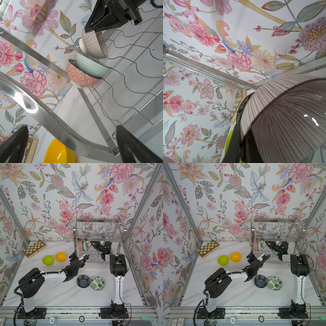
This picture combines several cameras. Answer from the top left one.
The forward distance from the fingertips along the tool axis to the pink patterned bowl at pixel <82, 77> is 16 centimeters.
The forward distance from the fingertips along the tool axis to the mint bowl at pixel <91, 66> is 16 centimeters.
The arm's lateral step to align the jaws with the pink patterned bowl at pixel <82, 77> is 3 centimeters to the right.
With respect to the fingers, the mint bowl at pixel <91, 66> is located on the right.
